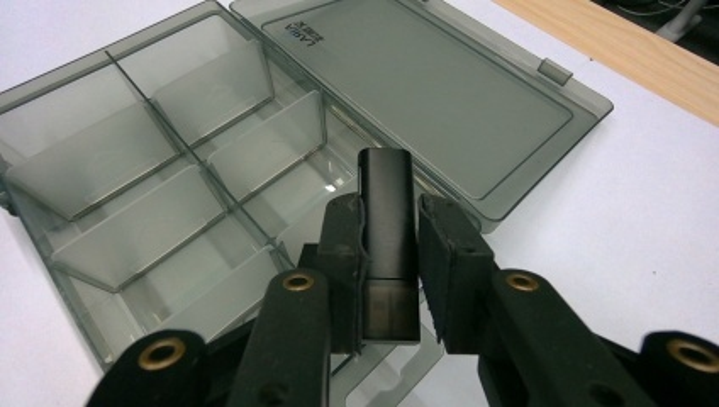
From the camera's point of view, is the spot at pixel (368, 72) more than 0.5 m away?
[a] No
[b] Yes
[a] No
